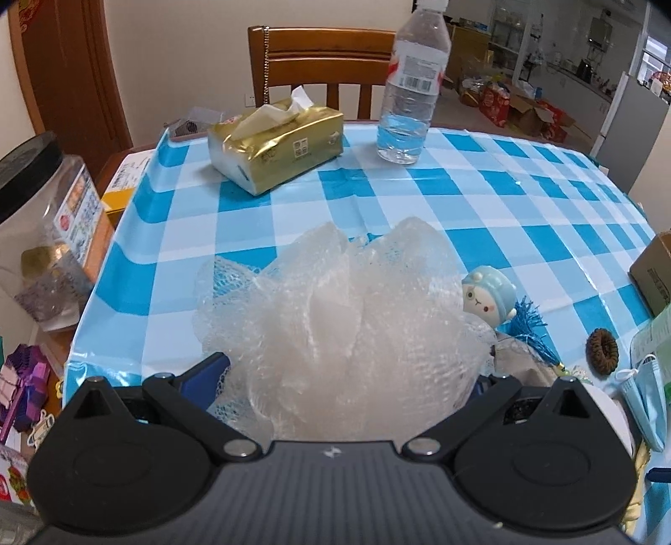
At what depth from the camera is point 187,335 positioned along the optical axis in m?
0.21

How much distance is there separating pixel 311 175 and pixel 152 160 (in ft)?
0.64

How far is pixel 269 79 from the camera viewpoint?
597 millimetres

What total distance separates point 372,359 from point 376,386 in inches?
0.43

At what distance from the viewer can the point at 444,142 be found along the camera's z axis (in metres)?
0.42

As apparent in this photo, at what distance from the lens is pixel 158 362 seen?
0.641 ft

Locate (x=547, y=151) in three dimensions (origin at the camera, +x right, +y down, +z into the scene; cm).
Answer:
(43.4, -26.3, 48.0)

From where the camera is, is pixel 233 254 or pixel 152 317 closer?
pixel 152 317

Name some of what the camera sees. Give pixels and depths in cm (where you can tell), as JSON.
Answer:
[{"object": "white mesh bath pouf", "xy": [335, 310]}, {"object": "gold tissue pack", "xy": [276, 146], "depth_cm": 28.9}, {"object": "chair", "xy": [318, 55], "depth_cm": 59.4}, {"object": "water bottle", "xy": [411, 92]}]

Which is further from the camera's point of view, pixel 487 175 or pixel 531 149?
pixel 531 149

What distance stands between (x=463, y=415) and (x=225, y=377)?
0.09 meters

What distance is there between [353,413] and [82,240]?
8.42 inches

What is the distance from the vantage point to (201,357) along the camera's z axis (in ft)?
0.66

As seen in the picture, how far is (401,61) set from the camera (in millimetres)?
264

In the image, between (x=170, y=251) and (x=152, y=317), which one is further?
(x=170, y=251)

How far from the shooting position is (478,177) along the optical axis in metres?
0.37

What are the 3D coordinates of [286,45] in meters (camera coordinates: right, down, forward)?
(-0.103, -0.540, 0.558)

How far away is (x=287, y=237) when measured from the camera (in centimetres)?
27.7
